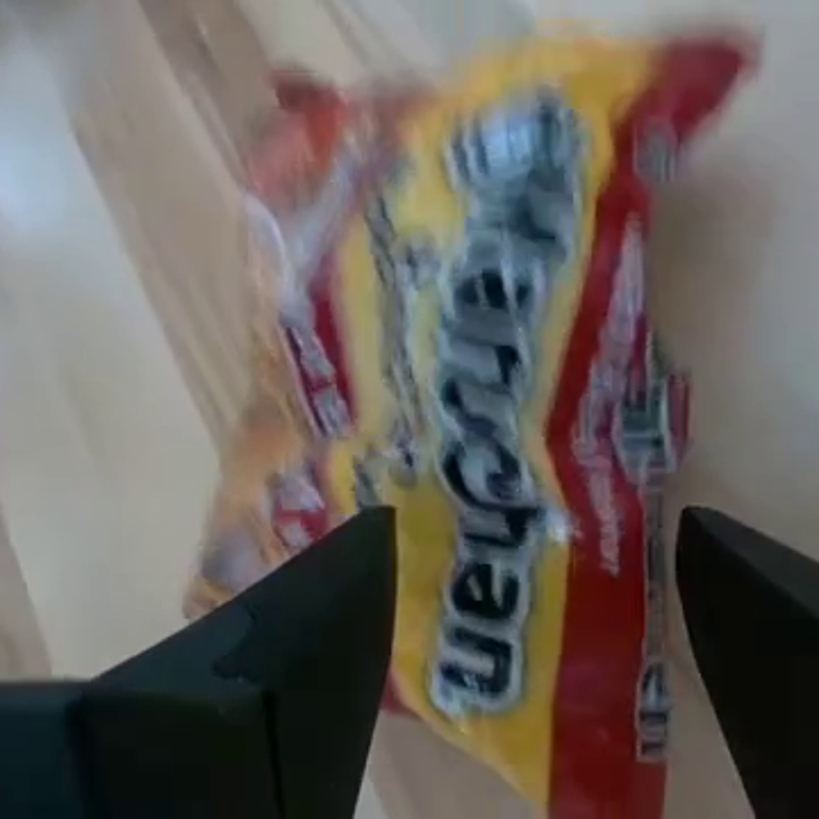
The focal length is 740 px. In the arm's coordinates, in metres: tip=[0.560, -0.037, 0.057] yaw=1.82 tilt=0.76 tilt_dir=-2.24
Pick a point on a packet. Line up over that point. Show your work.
Packet: at (499, 501)
Where the gripper would land: (554, 542)
Error right in the picture ≈ -0.007 m
Error up in the picture ≈ 0.007 m
Picture right, in the arm's axes = (cos(yaw), sin(yaw)) = (cos(1.82), sin(1.82)) = (-0.247, 0.969)
Picture up, in the arm's axes = (-sin(yaw), cos(yaw)) = (-0.969, -0.247)
Move = error right × picture right + error up × picture up = -0.007 × (-0.247, 0.969) + 0.007 × (-0.969, -0.247) = (-0.005, -0.009) m
Target = tip + move = (0.560, -0.037) + (-0.005, -0.009) = (0.555, -0.046) m
Length of the move = √((-0.005)² + (-0.009)²) = 0.010 m
Already lined up (within 0.02 m)? 0.010 < 0.02, so yes
